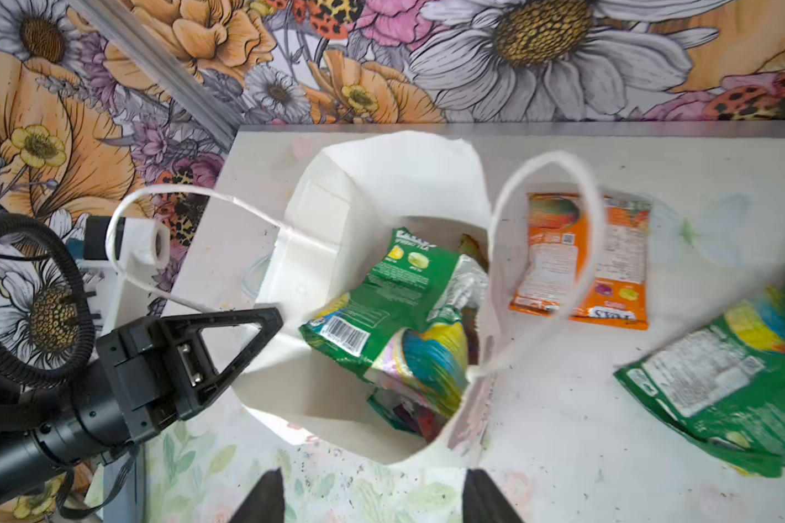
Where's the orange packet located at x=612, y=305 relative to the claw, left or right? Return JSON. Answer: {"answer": "right"}
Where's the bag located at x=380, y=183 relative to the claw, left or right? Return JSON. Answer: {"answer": "right"}
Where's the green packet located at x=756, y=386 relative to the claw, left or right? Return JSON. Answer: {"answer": "right"}
